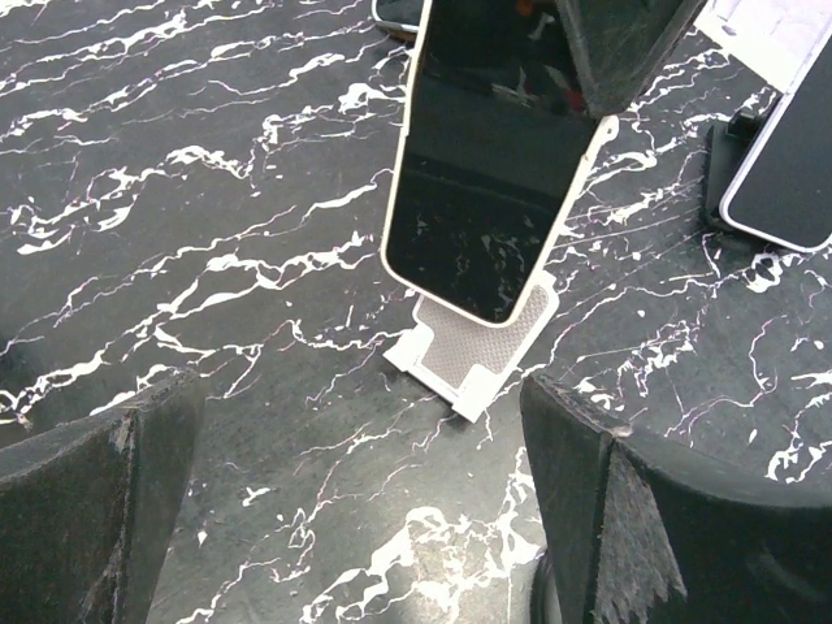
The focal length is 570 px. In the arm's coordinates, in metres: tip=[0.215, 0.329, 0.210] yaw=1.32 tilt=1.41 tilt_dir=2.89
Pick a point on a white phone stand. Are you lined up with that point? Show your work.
White phone stand: pixel (459, 354)
Going straight down, the gripper lands at: (358, 525)
Gap right in the image ~ 0.058 m
Gap up in the image ~ 0.088 m
Image right, in the arm's axes = (cos(yaw), sin(yaw)) = (cos(1.32), sin(1.32)) = (0.248, 0.969)
Image up, in the arm's axes = (-sin(yaw), cos(yaw)) = (-0.969, 0.248)
Move = gap right * image right + gap up * image up = 0.058 * (0.248, 0.969) + 0.088 * (-0.969, 0.248) = (-0.071, 0.078) m
Target = tip + move = (0.215, 0.329) + (-0.071, 0.078) = (0.144, 0.407) m
Length of the move = sqrt((-0.071)**2 + 0.078**2) = 0.105 m
Lined up (within 0.02 m)? 0.105 >= 0.02, so no
